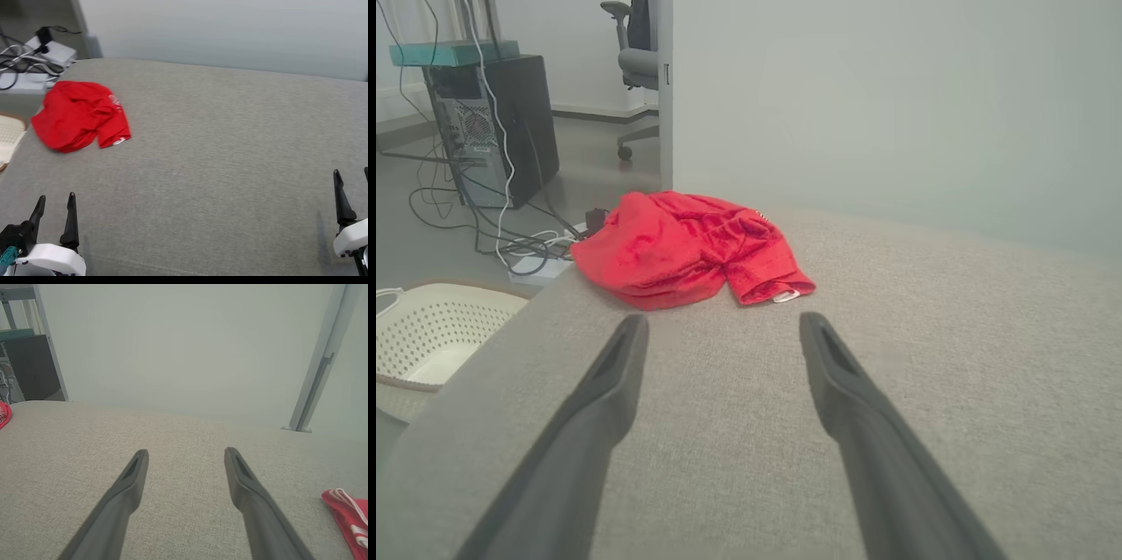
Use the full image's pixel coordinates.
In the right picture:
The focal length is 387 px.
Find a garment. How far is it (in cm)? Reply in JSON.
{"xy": [688, 248], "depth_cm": 30.4}
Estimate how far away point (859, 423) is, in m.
0.07
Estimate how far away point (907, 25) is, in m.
0.60
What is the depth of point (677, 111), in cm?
72.4
